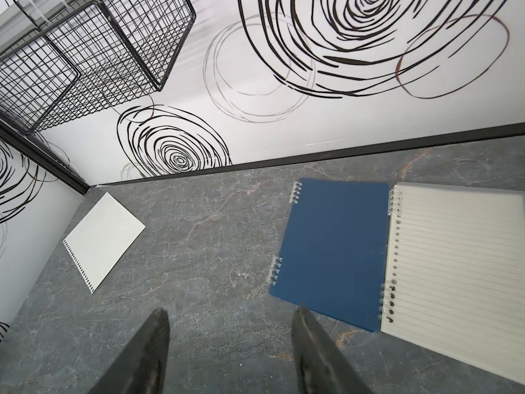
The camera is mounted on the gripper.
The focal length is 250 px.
Input: Is the frosted notebook @ (463, 276) positioned to the left or right of the gripper in this frame?
Output: right
Input: Could you estimate how far the frosted notebook @ (463, 276) is from the camera?
Output: 304 mm
